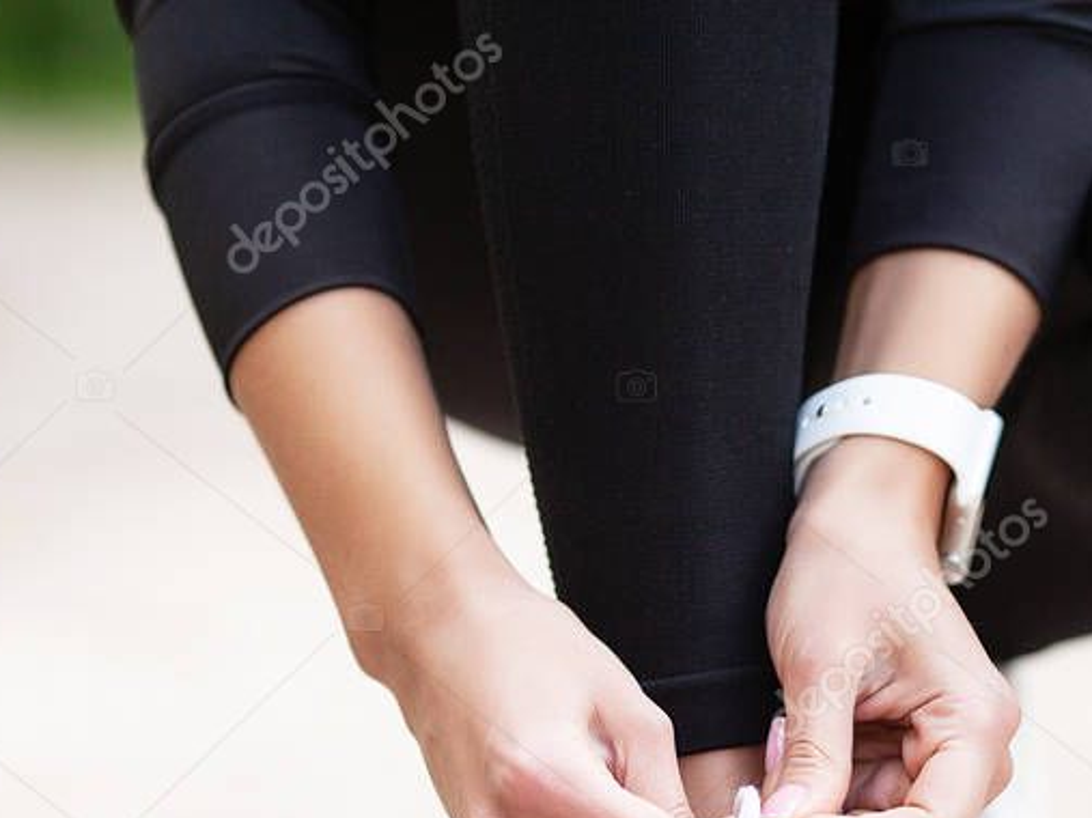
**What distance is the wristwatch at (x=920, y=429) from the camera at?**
It's 36.7in away.

